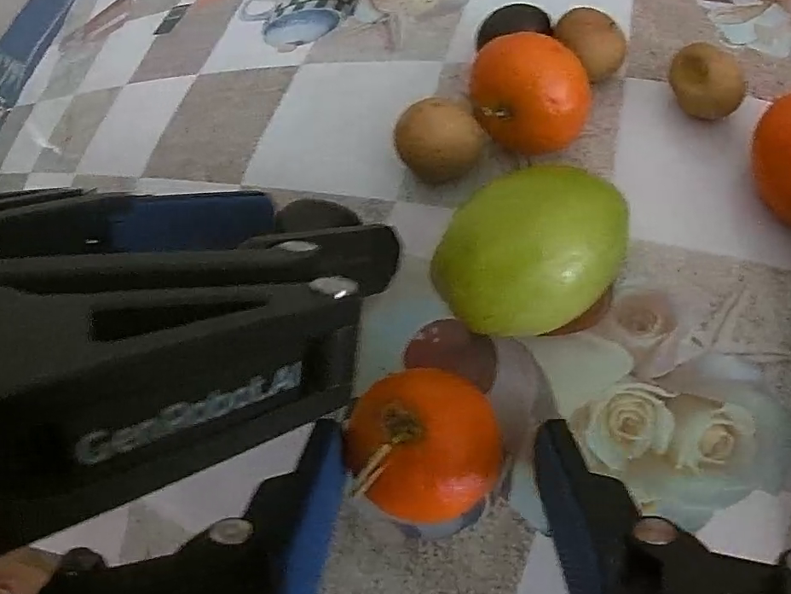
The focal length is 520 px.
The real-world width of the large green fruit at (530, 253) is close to 49 millimetres.
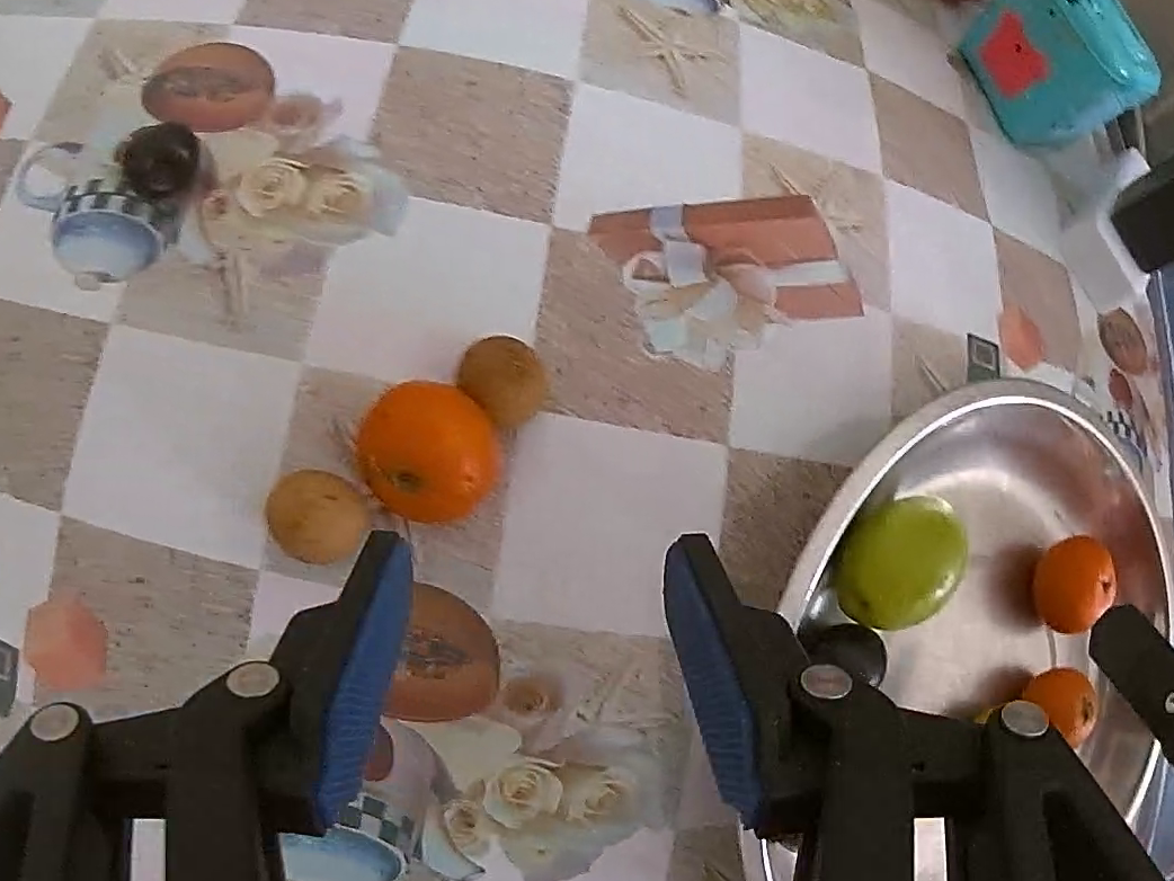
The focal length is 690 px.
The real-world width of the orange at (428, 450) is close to 36 millimetres.
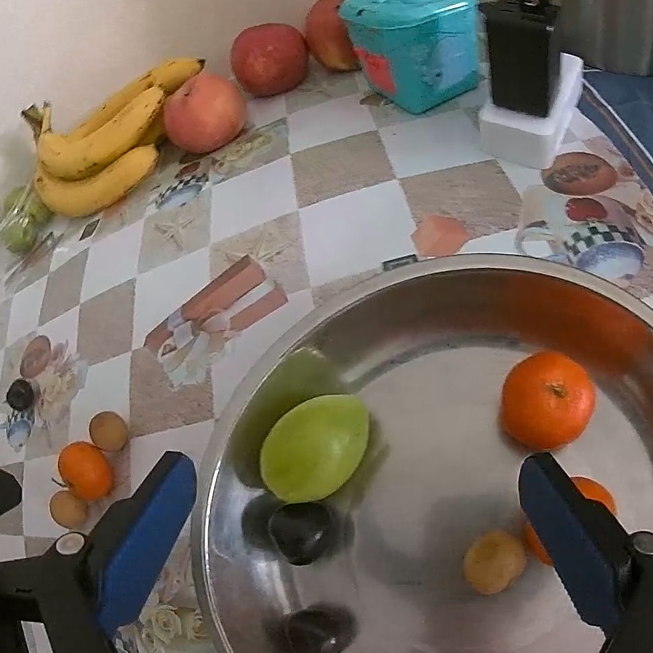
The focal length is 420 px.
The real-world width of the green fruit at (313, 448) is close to 38 millimetres.
